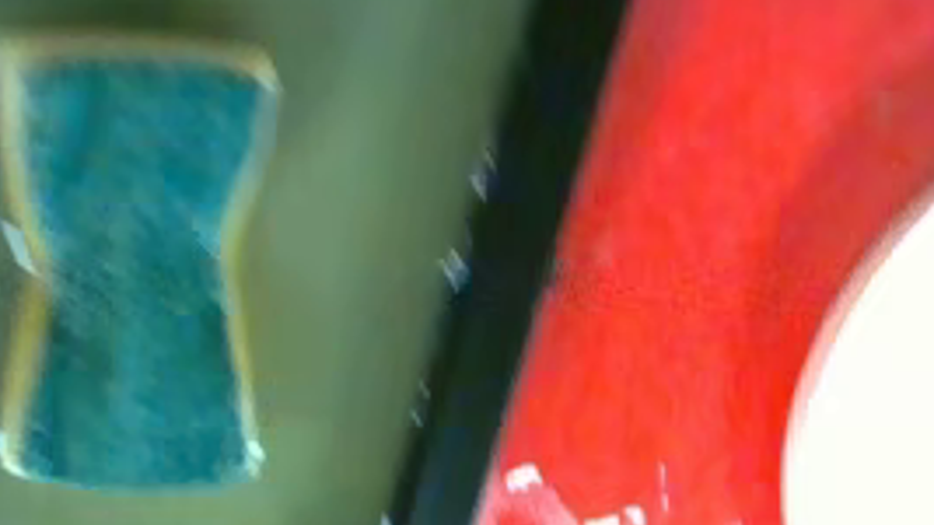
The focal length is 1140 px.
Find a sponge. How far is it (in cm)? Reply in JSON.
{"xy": [134, 113], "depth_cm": 22.0}
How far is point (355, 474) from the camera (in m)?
0.280
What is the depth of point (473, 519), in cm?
26.3
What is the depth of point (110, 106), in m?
0.219
